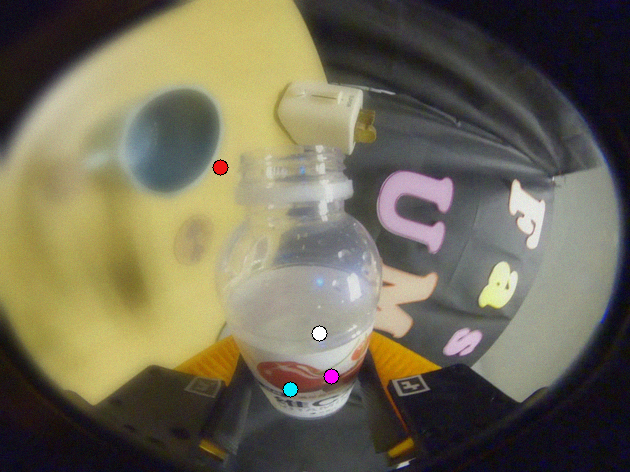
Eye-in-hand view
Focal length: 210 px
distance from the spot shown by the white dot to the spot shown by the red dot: 32.4 centimetres
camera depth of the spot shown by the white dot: 6.9 centimetres
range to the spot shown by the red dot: 30.3 centimetres
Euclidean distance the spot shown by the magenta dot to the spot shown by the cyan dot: 2.3 centimetres
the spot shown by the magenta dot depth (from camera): 7.5 centimetres
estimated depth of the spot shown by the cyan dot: 7.7 centimetres
